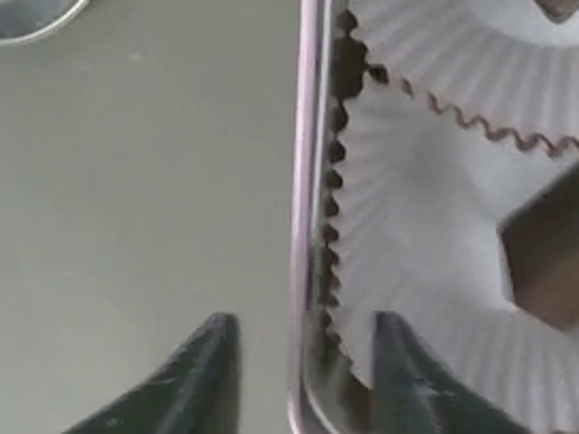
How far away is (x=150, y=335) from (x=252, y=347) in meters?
0.029

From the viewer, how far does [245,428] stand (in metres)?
0.224

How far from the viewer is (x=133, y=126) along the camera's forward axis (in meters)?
0.202

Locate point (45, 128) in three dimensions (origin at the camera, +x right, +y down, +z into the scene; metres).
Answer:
(-0.061, -0.022, 0.210)

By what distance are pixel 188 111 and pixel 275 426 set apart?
86 millimetres

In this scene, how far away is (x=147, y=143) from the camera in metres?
0.202

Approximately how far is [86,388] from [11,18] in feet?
0.338

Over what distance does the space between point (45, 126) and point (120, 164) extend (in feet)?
0.071

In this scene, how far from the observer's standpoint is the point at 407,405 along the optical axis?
0.325 ft

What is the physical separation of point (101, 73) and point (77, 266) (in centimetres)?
5.3

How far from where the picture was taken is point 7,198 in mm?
222

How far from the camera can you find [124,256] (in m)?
0.216

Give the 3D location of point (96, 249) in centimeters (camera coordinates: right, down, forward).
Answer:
(-5.0, 0.9, 21.8)

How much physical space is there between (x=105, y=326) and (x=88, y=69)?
70mm

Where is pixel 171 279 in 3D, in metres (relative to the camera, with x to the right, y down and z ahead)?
(-0.030, 0.016, 0.214)

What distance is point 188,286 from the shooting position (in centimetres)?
21.3

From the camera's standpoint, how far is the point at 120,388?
9.17 inches

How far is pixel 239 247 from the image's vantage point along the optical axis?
0.205m
